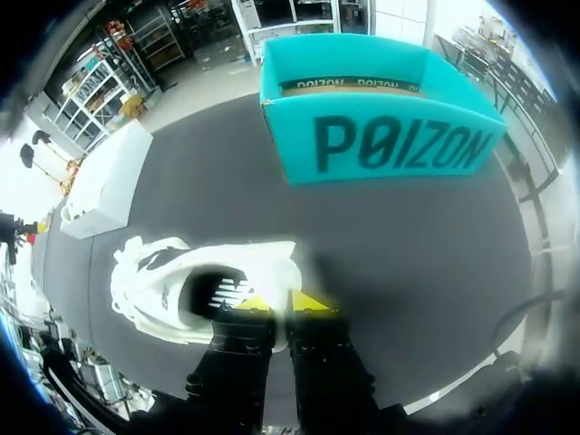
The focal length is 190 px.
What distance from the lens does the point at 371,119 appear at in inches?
6.80

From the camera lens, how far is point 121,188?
1.086ft

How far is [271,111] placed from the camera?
16.9cm

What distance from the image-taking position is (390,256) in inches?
9.28

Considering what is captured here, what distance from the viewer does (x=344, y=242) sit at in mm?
255

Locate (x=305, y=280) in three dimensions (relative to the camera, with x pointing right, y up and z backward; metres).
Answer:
(0.029, -0.081, -0.246)

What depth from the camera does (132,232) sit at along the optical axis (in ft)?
1.09

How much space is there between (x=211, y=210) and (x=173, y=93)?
3.19m

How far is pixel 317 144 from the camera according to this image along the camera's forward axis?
215mm

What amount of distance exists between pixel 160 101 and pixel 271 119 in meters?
3.36

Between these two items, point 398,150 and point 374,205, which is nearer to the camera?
point 398,150

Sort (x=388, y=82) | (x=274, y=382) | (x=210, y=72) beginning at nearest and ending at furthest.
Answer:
1. (x=274, y=382)
2. (x=388, y=82)
3. (x=210, y=72)

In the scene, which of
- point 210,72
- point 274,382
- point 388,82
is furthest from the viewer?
point 210,72

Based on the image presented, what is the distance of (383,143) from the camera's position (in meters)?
0.21

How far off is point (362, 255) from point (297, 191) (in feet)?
0.45

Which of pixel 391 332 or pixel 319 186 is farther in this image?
pixel 319 186

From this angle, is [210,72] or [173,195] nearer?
[173,195]

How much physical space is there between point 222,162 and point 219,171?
22mm

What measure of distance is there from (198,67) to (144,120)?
4.970ft

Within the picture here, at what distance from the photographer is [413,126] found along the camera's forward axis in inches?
6.75

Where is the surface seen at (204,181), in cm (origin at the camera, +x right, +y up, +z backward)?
(-15.1, 7.3, -33.8)

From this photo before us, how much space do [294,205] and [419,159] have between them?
0.21 m

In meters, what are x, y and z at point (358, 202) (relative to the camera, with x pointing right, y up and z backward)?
(0.112, 0.026, -0.272)
